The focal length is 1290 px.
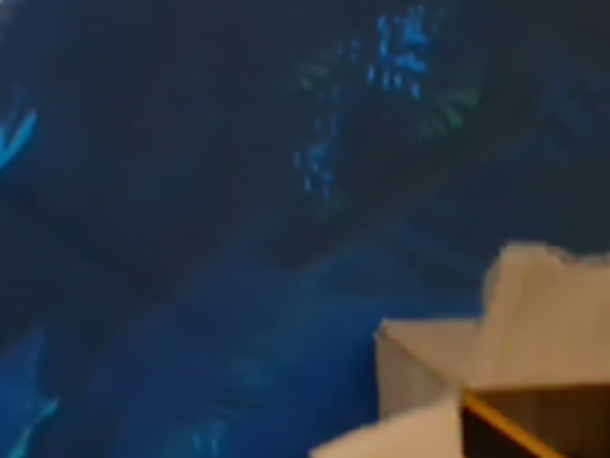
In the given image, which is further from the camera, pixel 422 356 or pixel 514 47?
pixel 514 47

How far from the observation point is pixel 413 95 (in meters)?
0.481

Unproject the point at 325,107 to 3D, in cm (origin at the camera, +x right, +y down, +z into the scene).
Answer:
(0.7, -4.4, 47.8)

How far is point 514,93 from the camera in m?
0.485

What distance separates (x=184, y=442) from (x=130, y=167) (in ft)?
0.340

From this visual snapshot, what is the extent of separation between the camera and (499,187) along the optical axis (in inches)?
19.07

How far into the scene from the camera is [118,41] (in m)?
0.471

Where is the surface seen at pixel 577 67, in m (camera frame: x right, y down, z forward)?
(0.099, -0.058, 0.487)

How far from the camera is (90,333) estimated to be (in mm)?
471

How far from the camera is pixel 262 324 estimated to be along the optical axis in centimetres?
47.7

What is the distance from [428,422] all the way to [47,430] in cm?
19.4

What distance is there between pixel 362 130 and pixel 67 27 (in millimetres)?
114

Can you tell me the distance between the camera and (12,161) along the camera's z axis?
1.535 feet

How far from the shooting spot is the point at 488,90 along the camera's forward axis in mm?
484

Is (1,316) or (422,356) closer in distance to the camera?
(422,356)

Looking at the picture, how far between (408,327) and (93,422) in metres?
0.121

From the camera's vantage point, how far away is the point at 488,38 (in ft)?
1.587

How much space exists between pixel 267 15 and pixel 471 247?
113 mm

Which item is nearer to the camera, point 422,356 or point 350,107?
point 422,356

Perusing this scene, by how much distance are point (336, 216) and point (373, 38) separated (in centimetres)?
6.6

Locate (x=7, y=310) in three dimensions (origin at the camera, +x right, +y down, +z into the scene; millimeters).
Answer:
(-109, 30, 468)
